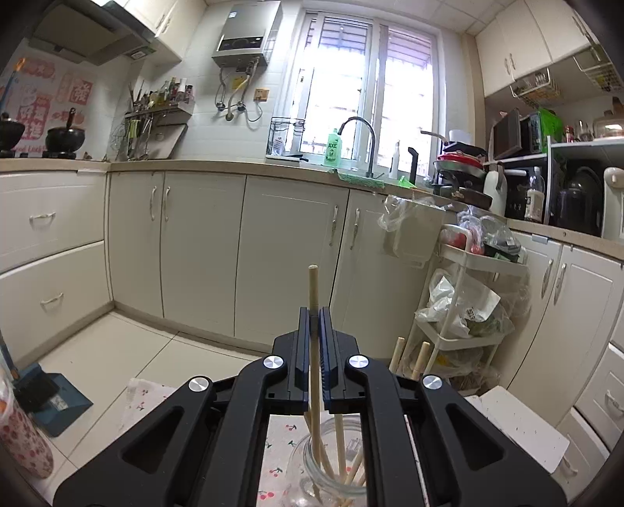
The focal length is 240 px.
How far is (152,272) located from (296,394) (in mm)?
1096

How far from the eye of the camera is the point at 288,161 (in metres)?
1.32

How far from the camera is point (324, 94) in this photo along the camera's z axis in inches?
52.60

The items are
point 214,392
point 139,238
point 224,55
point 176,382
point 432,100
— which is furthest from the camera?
point 432,100

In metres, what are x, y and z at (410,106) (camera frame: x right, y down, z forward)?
(0.688, -1.007, 1.314)

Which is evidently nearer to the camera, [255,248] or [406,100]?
[255,248]

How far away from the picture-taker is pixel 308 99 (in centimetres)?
133.5

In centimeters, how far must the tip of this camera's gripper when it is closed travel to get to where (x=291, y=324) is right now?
84.1

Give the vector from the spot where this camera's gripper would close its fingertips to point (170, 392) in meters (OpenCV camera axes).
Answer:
(-0.181, 0.145, 0.103)

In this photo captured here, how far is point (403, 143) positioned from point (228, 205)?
1179 millimetres

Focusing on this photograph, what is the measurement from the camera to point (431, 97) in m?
1.28

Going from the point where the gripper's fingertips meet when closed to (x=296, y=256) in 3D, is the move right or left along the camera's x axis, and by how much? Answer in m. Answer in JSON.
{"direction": "left", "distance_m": 0.049}

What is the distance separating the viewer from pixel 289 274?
0.88 m

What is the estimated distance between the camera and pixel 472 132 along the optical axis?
114.7 cm

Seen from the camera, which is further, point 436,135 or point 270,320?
point 436,135

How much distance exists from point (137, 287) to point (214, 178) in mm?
663

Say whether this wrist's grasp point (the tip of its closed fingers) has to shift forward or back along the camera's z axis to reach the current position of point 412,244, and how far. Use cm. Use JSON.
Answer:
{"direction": "forward", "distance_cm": 59.1}

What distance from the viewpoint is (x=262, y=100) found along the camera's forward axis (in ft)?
4.04

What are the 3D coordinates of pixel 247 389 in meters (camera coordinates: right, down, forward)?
(-0.019, 0.042, 0.064)

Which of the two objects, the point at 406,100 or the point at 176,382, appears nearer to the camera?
the point at 176,382

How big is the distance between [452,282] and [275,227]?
638mm

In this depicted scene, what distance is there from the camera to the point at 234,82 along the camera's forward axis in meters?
1.18

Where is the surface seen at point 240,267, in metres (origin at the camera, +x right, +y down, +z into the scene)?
(-0.263, 0.051, 0.886)

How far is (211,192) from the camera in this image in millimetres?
826

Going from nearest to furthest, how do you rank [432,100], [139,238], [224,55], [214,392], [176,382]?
[214,392] < [176,382] < [139,238] < [224,55] < [432,100]

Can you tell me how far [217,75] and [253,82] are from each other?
0.27 meters

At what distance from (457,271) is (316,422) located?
71.8 centimetres
